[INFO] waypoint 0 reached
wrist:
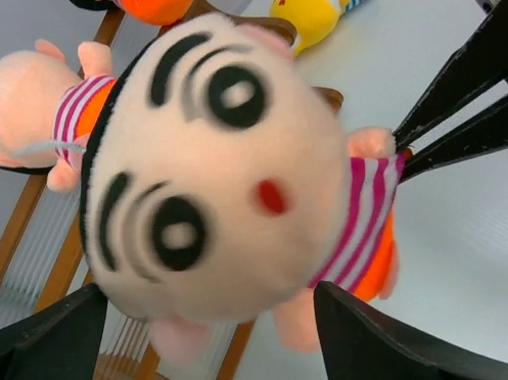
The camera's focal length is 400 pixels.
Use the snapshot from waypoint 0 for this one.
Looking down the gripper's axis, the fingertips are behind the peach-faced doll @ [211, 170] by 1.6 centimeters.
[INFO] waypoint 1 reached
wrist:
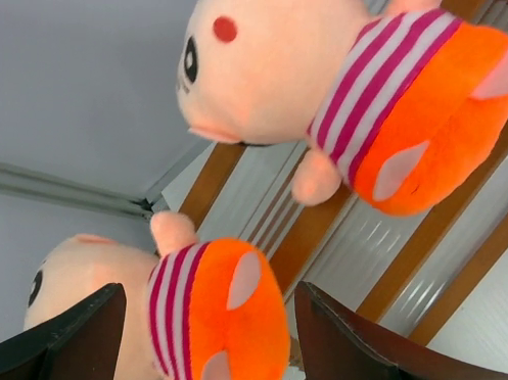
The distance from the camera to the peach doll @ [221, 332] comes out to 19.5 centimeters.
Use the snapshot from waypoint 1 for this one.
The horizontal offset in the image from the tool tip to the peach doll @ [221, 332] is 0.7 centimeters right.
